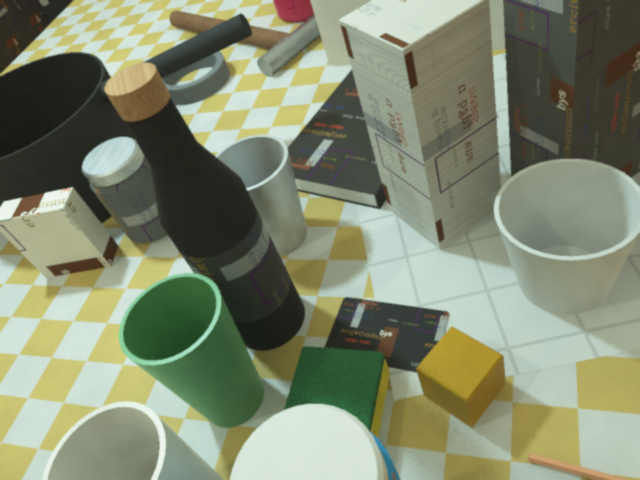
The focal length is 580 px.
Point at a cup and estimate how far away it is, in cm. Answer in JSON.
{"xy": [568, 226], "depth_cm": 42.8}
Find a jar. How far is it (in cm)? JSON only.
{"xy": [125, 187], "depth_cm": 52.5}
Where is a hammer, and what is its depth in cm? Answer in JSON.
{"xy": [260, 38], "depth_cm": 77.2}
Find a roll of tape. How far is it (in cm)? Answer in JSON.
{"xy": [201, 85], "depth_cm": 73.1}
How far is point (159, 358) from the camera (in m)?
0.391
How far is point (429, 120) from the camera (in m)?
0.387
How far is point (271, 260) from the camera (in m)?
0.408
